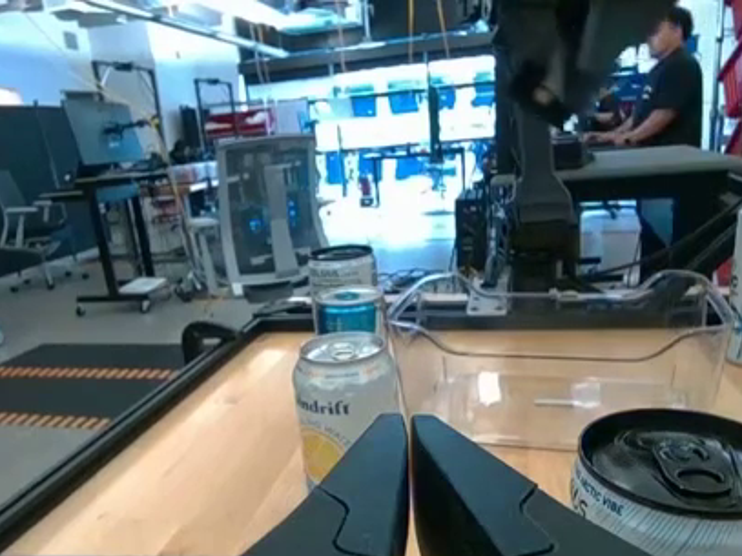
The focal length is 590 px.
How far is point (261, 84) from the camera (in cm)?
433.0
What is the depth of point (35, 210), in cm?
354.2
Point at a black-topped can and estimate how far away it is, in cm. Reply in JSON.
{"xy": [690, 483], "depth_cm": 14.0}
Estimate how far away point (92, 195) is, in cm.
334.2
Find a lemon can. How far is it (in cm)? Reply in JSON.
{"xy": [345, 370], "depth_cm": 34.9}
